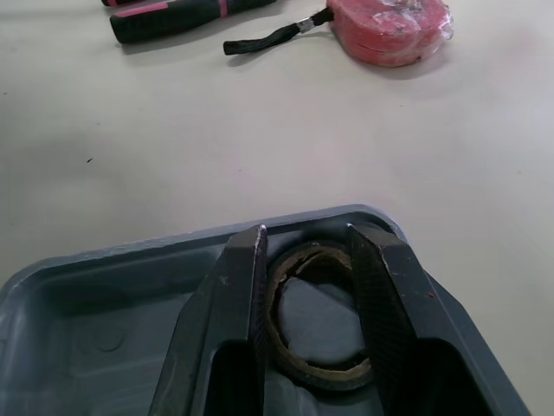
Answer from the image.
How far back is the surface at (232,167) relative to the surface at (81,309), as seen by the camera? The surface at (232,167) sits 1.3 inches further back.
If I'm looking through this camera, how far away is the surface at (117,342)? Somewhere near 4.0 inches.
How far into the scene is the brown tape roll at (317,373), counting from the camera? Somewhere near 3.6 inches.
